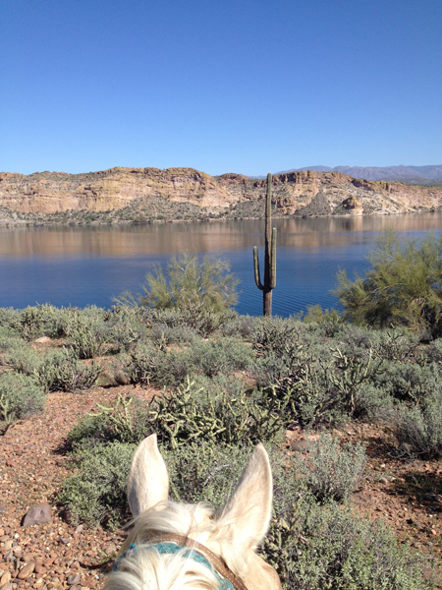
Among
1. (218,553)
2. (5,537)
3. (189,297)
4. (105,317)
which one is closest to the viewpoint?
(218,553)

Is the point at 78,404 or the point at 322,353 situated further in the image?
the point at 322,353

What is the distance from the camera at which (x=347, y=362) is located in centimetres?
482

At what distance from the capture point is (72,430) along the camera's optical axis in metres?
4.23

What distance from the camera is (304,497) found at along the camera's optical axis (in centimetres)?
260

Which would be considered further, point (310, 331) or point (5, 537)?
point (310, 331)

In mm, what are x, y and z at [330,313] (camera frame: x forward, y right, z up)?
(17750, 5079, -843)

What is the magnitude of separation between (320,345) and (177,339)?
291 cm

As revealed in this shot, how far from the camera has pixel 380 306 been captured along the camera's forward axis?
1415cm

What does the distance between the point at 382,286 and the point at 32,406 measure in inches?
494

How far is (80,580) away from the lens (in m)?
2.40

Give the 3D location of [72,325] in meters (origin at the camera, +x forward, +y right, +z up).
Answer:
(8.69, -3.38, -0.70)

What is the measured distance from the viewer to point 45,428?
446cm

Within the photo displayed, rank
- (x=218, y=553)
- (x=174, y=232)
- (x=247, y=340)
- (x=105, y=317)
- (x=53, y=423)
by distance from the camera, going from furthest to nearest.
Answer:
(x=174, y=232) > (x=105, y=317) > (x=247, y=340) > (x=53, y=423) > (x=218, y=553)

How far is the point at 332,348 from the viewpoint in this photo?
5.94 m

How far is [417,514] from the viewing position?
2982mm

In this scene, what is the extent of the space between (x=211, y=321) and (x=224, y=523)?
8.92 meters

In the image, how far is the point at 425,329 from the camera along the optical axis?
37.2 ft

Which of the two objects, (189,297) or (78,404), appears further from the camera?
(189,297)

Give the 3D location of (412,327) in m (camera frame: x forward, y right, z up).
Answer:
(11.52, 5.75, -0.99)

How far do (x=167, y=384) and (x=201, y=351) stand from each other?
0.87 metres

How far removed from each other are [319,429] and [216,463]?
67.6 inches

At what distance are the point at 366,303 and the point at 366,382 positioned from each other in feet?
34.7
